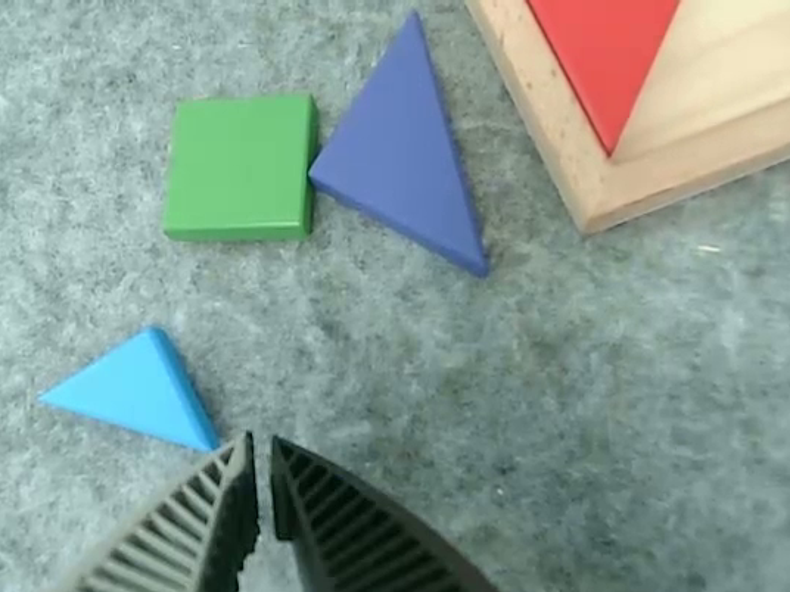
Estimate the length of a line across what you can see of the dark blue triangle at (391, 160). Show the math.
Actual span ~ 3.3 cm
Endpoints: (313, 183), (455, 142)
Span in pixels = sqrt((455 - 313)**2 + (183 - 142)**2) = 148 px
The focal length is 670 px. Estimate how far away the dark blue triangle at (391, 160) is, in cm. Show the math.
Distance from the camera = focal length * actual span / span in pixels = 670 * 3.3 / 148 = 14.9 cm
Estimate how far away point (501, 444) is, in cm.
14.1
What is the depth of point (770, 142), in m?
0.138
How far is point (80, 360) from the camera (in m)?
0.163
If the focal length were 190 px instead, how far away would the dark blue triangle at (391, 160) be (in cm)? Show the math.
Distance from the camera = focal length * actual span / span in pixels = 190 * 3.3 / 148 = 4.2 cm
